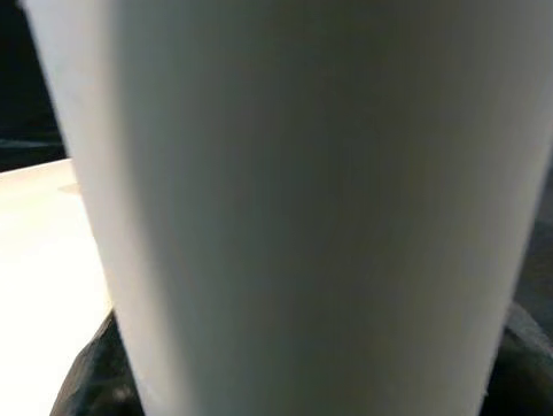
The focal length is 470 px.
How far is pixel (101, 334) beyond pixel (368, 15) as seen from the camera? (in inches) 1.2
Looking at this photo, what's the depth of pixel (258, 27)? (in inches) 1.5
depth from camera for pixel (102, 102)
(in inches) 1.8
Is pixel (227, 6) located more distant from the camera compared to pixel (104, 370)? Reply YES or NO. NO
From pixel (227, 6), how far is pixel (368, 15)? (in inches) 0.5
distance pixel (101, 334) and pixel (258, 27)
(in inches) 2.1
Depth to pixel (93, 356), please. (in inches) 2.5
